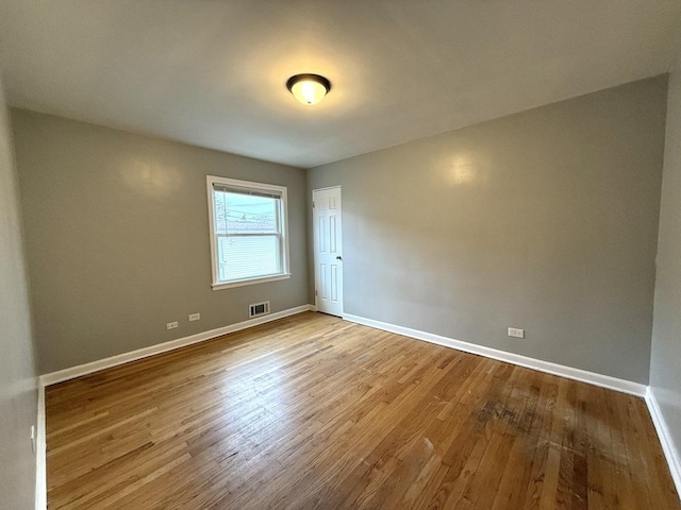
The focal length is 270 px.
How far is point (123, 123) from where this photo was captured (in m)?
2.76

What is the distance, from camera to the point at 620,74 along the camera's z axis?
6.71 ft

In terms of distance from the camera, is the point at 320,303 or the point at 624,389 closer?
the point at 624,389

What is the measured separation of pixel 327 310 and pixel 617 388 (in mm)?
3533

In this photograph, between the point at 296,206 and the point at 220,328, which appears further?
the point at 296,206

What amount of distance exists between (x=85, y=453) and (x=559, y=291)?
3.85 m

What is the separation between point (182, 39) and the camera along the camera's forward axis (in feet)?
5.29

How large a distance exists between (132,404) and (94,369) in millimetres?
984

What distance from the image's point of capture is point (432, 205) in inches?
131

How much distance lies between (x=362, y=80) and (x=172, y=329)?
134 inches

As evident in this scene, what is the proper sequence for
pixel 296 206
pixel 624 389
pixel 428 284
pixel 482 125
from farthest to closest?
pixel 296 206 > pixel 428 284 > pixel 482 125 > pixel 624 389

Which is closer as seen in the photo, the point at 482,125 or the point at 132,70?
the point at 132,70

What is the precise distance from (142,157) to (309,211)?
2449 millimetres

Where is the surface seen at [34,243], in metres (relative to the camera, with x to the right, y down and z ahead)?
(-2.79, -0.10, 2.49)

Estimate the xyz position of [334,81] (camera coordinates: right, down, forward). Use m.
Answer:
(-0.04, -1.32, 2.08)

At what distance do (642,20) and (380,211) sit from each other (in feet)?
8.74

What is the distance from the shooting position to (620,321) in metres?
2.28

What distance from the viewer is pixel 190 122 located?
276cm

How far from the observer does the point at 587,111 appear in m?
2.33

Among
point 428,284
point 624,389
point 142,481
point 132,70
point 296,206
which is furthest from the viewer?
point 296,206

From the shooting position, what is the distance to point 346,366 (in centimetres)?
283

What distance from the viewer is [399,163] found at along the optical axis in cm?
359

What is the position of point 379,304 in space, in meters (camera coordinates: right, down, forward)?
(0.56, 0.72, 3.96)
